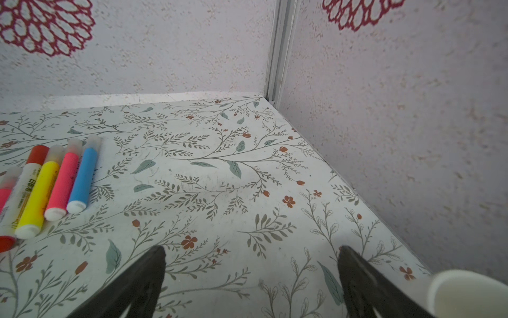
the blue pen @ (78, 200) fingertip range: 21.2 cm.
fingertip-to-short pink pen @ (55, 212) lateral offset: Left by 20.1 cm.
